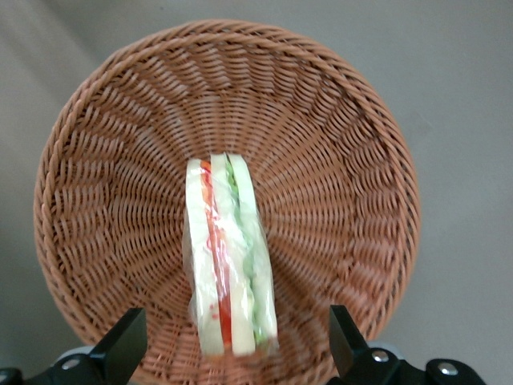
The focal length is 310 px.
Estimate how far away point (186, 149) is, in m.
0.269
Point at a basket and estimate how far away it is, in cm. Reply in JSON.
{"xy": [337, 120], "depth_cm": 25.5}
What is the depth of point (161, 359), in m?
0.258
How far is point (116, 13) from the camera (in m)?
0.280
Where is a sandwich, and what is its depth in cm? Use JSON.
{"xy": [228, 261], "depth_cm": 19.8}
